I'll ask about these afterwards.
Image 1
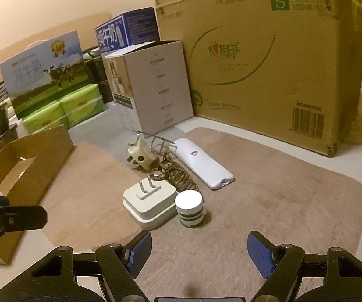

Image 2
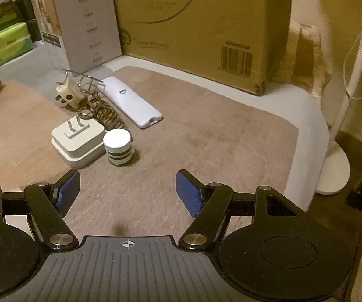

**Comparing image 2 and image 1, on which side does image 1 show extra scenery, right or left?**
left

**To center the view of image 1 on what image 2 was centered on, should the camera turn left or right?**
right

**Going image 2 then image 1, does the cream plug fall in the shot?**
yes

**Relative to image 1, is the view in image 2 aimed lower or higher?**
lower

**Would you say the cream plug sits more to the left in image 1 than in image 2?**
no

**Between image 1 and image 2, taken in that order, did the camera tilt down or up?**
down

